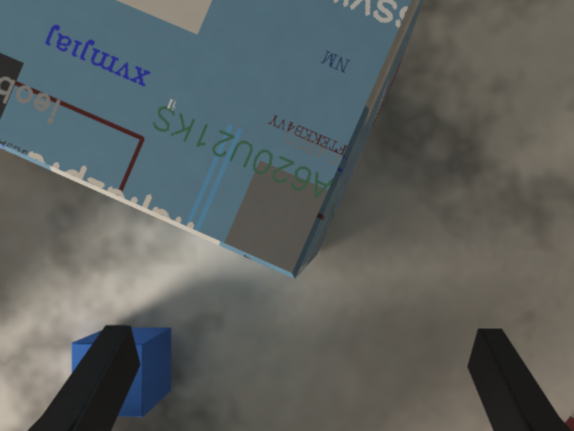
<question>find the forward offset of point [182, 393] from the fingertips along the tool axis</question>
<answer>roughly 1.7 cm</answer>
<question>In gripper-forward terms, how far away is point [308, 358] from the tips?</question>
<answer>roughly 2.1 cm</answer>
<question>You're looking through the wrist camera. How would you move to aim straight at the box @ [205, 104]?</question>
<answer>left: 1.5 cm; up: 7.0 cm</answer>
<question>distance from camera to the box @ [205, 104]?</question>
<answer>roughly 7.0 cm</answer>
